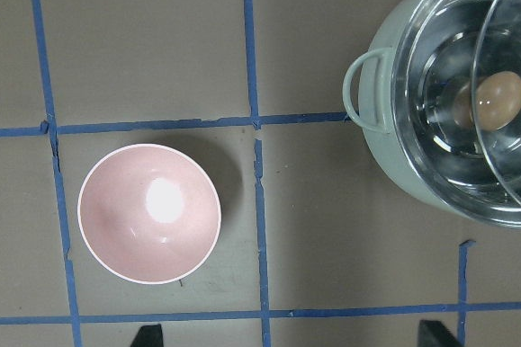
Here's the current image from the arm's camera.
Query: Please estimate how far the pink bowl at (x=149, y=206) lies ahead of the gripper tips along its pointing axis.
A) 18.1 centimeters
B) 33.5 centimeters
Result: B) 33.5 centimeters
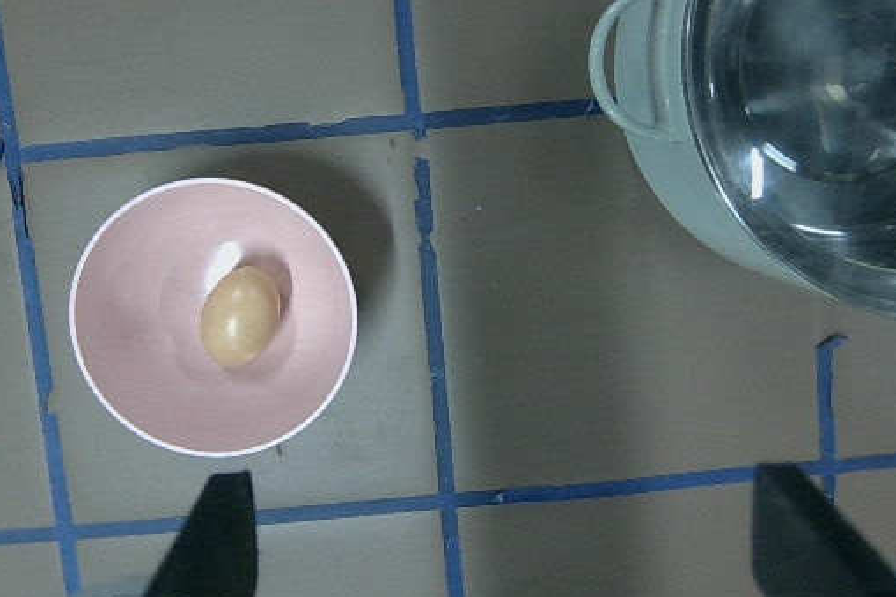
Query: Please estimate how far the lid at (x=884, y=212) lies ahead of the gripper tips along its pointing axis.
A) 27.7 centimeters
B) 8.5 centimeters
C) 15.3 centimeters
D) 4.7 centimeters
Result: A) 27.7 centimeters
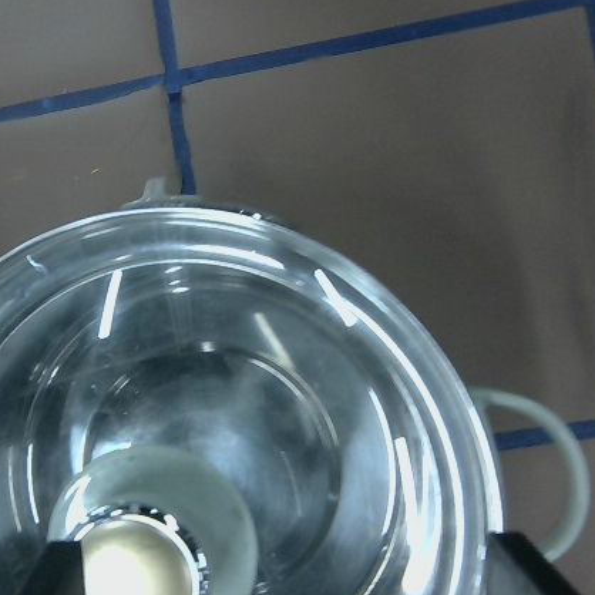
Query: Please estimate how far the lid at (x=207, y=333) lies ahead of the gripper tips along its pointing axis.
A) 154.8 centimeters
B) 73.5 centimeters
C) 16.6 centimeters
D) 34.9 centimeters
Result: C) 16.6 centimeters
